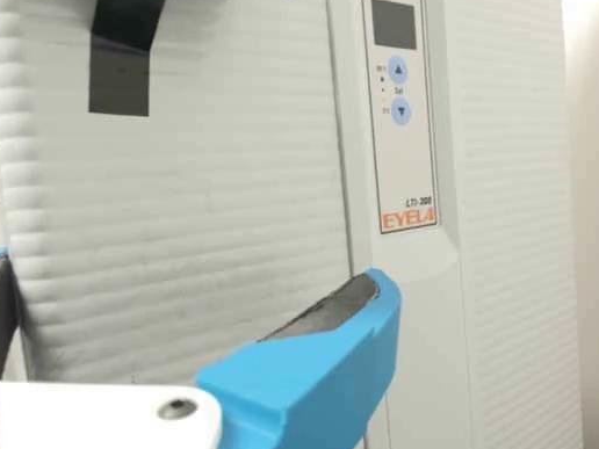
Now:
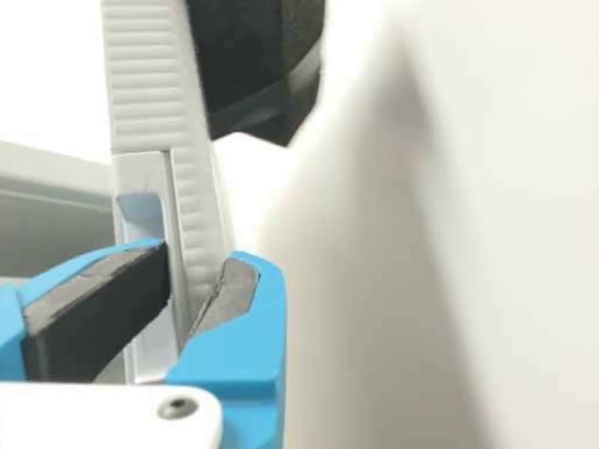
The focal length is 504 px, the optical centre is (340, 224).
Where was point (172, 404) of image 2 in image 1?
on the gripper
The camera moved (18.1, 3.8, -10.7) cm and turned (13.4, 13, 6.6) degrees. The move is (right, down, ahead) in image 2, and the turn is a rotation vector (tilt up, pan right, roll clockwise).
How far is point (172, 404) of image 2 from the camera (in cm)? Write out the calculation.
In image 1: it moves with the camera, so can't triangulate
Depth ≈ 6.9 cm
